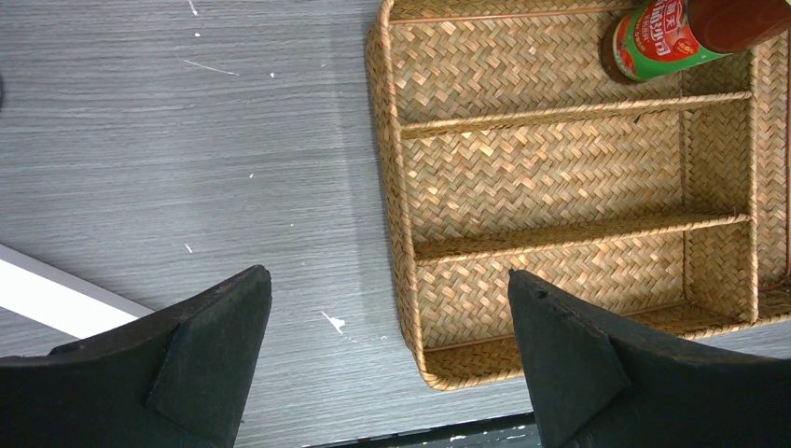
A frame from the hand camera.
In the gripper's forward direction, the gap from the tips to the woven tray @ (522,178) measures 15.0 centimeters.
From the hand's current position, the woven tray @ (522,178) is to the right.
